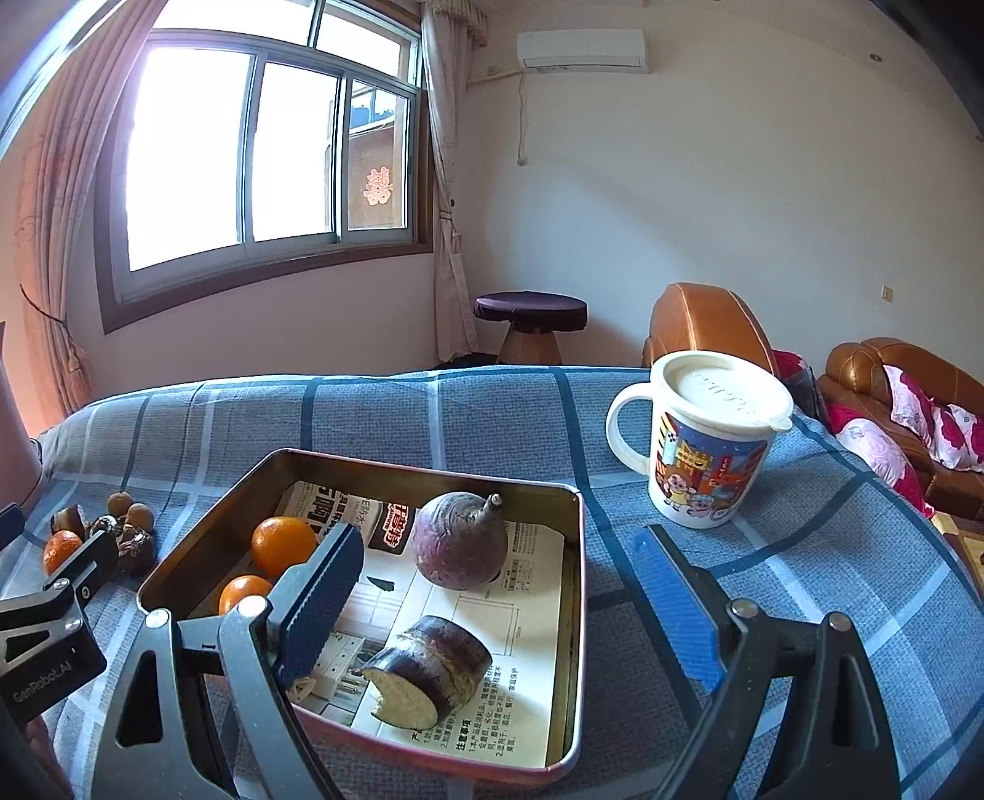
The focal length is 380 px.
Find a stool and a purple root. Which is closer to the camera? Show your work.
Stool: at (528, 320), depth ≈ 184.2 cm
Purple root: at (458, 542), depth ≈ 17.0 cm
Depths: 17.0 < 184.2
Closer: purple root
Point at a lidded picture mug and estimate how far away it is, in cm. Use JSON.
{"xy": [706, 444], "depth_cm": 19.0}
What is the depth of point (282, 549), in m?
0.175
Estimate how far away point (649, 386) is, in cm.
23.9
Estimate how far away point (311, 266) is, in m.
1.331
